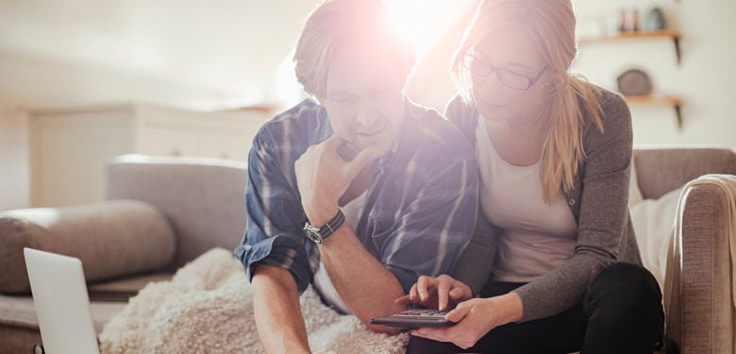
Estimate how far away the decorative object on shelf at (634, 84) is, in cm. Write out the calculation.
Opposite edges: (616, 83), (652, 83)
Actual span ≈ 21.7 cm
Span in pixels = 652 - 616 = 36 px
Focal length ≈ 660 px
Depth = focal length · actual span / span in pixels = 660 · 21.7 / 36 = 397.8 cm
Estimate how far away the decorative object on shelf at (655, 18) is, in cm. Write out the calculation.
Opposite edges: (655, 6), (655, 30)
Actual span ≈ 14.0 cm
Span in pixels = 30 - 6 = 24 px
Depth = focal length · actual span / span in pixels = 660 · 14.0 / 24 = 385.0 cm
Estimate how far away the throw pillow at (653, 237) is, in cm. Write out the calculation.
Opposite edges: (679, 188), (661, 286)
Actual span ≈ 23.7 cm
Span in pixels = √((679 - 661)² + (286 - 188)²) = 100 px
Depth = focal length · actual span / span in pixels = 660 · 23.7 / 100 = 156.4 cm
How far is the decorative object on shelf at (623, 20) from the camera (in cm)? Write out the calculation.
Opposite edges: (622, 8), (625, 32)
Actual span ≈ 14.1 cm
Span in pixels = √((625 - 622)² + (32 - 8)²) = 24 px
Depth = focal length · actual span / span in pixels = 660 · 14.1 / 24 = 387.8 cm
